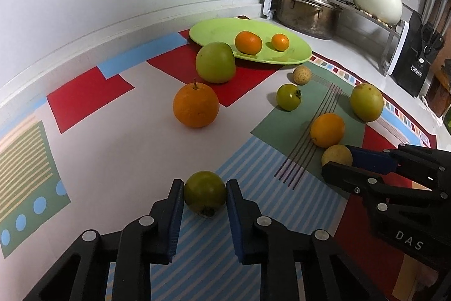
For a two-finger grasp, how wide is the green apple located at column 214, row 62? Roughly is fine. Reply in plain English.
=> 4 cm
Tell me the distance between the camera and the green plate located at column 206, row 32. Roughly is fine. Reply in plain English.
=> 32 cm.
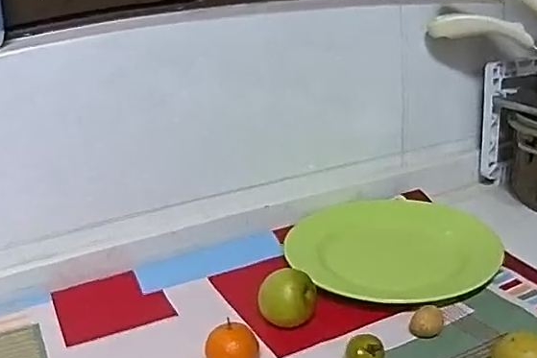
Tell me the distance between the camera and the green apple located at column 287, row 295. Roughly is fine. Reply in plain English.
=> 48 cm.
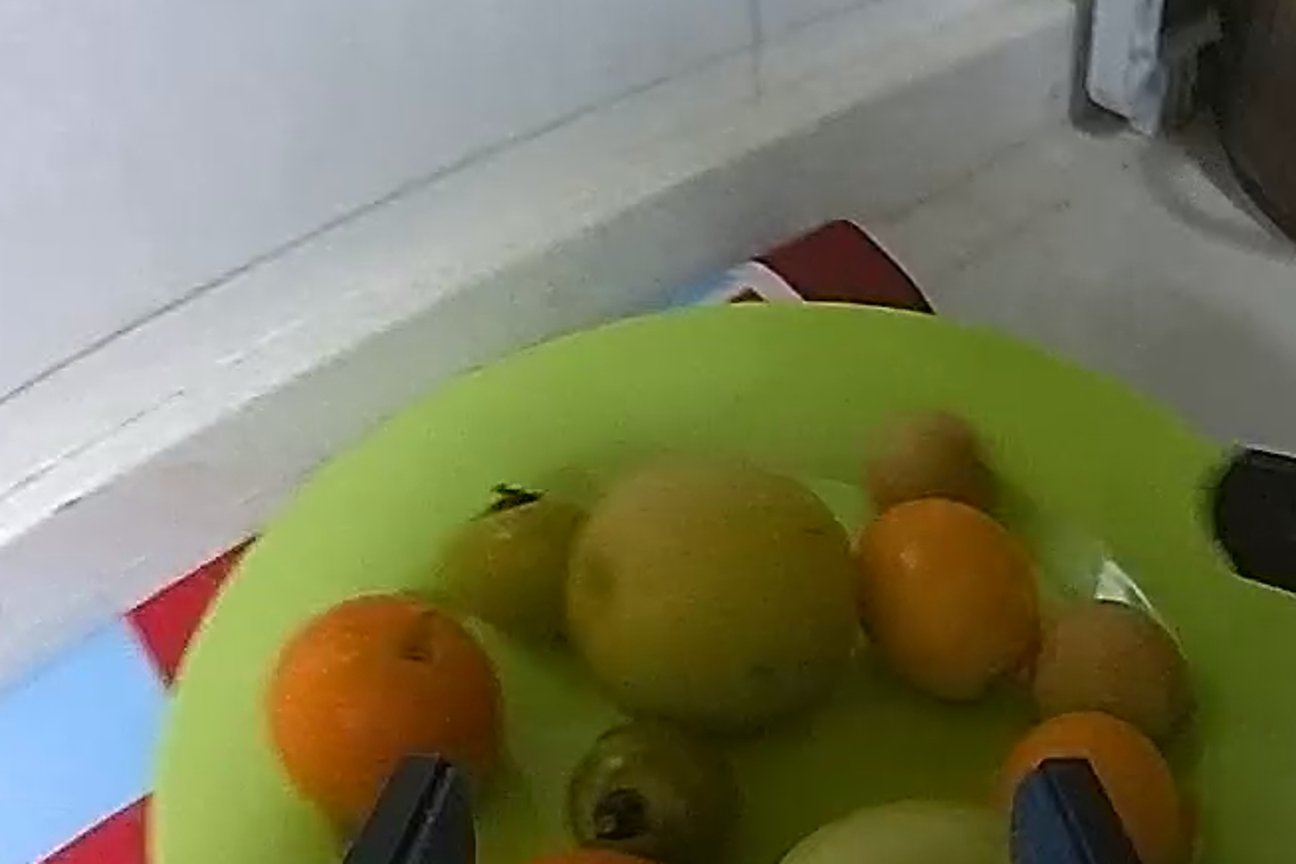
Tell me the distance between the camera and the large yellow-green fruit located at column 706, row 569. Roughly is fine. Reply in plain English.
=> 19 cm.
